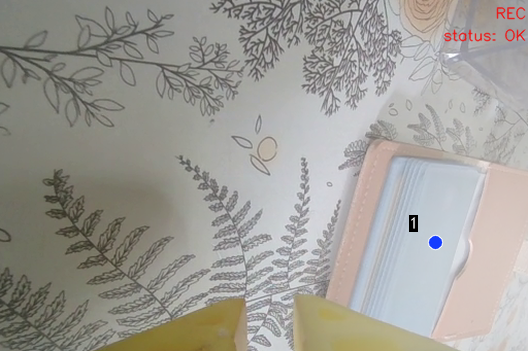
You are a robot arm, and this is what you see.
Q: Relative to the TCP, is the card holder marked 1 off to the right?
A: yes
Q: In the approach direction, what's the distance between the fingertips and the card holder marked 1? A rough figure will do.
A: about 0.07 metres
